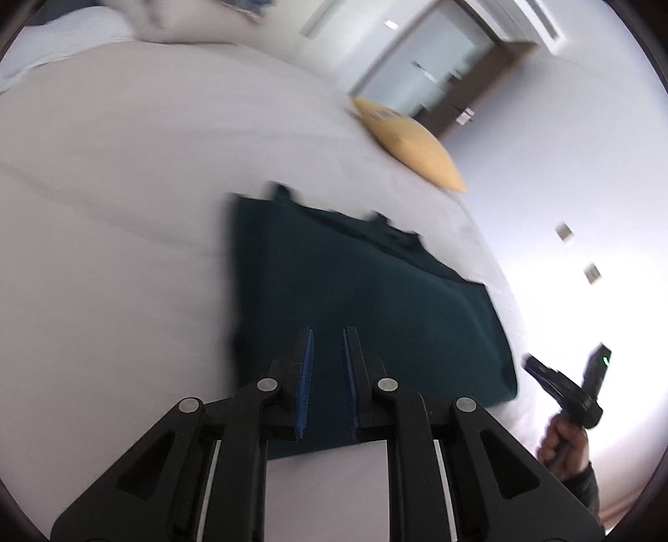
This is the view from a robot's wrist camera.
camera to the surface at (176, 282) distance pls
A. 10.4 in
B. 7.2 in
B.

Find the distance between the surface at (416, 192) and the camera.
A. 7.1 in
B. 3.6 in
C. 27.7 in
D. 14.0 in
C.

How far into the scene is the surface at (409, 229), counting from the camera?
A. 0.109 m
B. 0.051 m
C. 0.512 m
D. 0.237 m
C.

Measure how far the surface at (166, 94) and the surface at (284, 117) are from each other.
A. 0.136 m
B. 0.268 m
B.

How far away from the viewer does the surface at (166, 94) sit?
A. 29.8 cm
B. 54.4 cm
A.

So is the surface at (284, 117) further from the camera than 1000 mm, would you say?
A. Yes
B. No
B.

